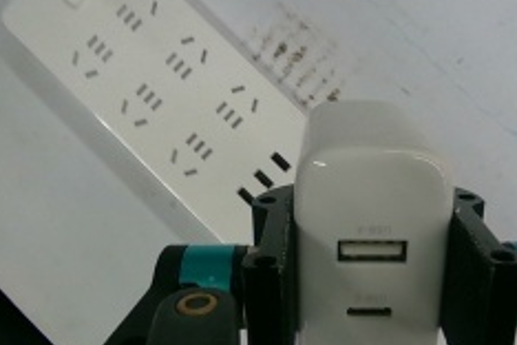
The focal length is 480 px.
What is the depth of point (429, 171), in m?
0.09
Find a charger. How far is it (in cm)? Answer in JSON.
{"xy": [361, 264], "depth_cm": 10.0}
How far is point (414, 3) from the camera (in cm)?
30.3
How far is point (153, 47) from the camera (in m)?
0.28
